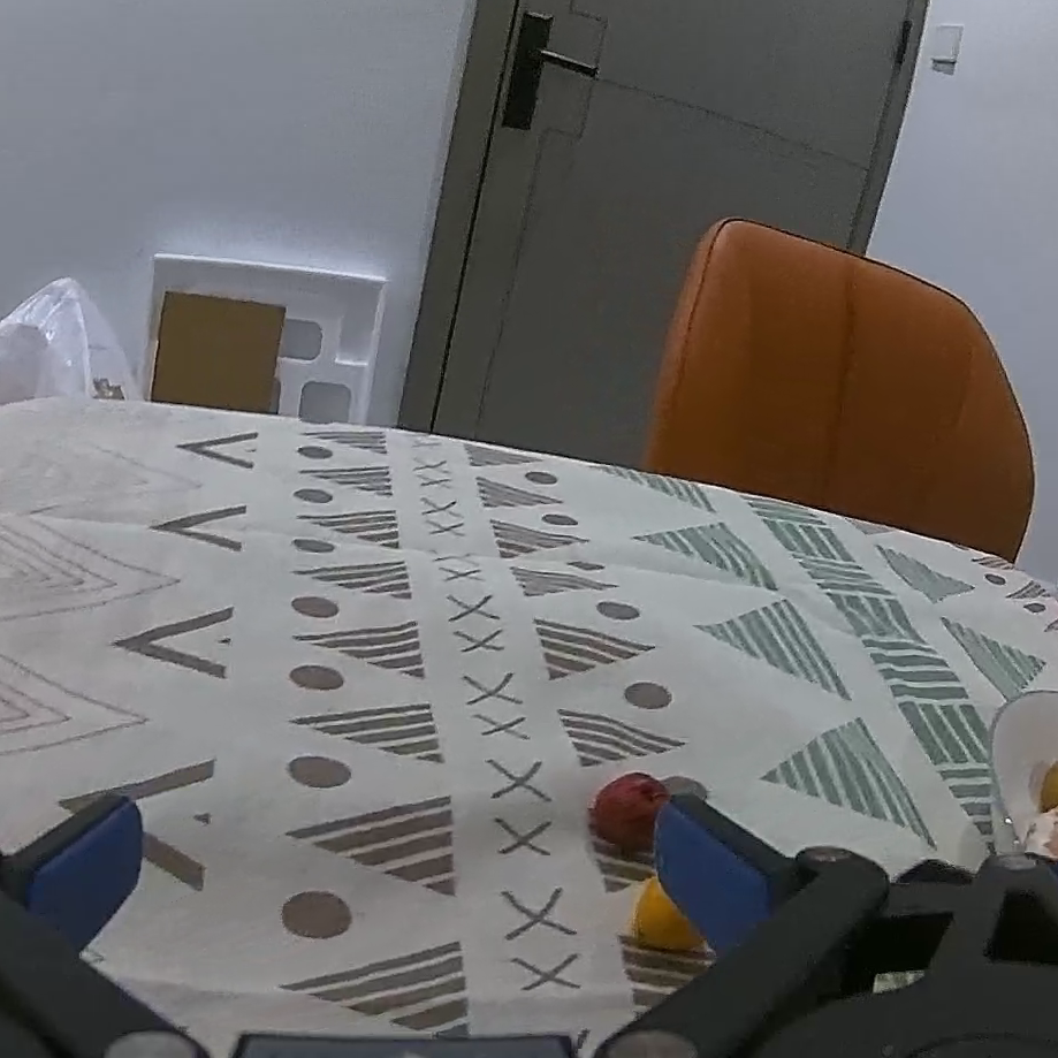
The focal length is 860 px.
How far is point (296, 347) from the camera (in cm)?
164.2
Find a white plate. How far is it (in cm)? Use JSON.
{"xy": [1042, 729], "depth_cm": 30.0}
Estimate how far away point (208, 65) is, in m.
1.34
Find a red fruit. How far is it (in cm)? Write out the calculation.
Position in the image: (626, 807)
Opposite edges: (614, 847), (640, 773)
Apparent size = sqrt((640 - 614)^2 + (847 - 773)^2) = 78 px
Actual size: about 2.5 cm
Distance = focal length * actual size / apparent size = 860 * 2.5 / 78 = 27.6 cm
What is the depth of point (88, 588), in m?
0.32
